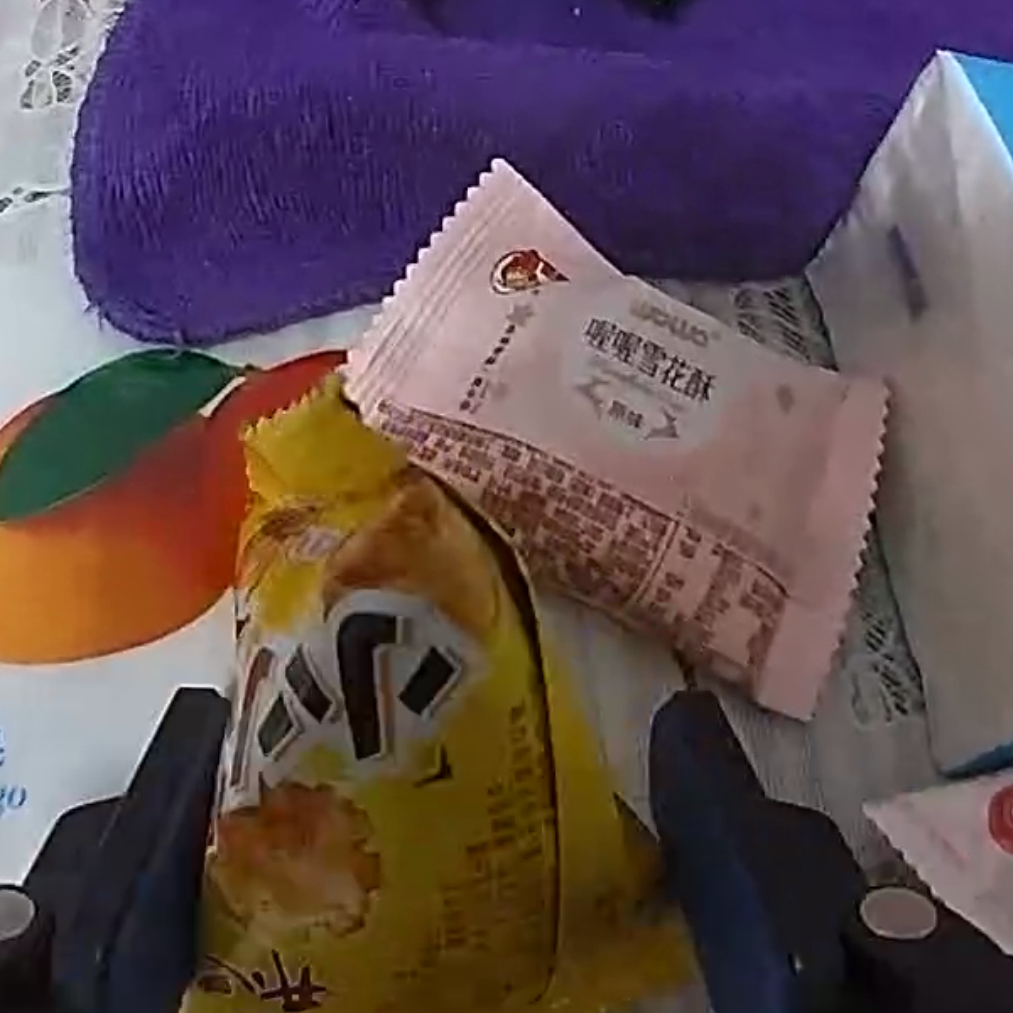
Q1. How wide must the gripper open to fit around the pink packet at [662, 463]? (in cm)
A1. 4.2 centimetres.

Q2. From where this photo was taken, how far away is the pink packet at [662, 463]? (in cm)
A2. 13.5 centimetres.

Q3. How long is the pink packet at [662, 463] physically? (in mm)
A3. 77 millimetres.

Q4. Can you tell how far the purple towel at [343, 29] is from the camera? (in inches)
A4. 5.4 inches.

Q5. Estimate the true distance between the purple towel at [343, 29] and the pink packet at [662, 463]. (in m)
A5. 0.075 metres.

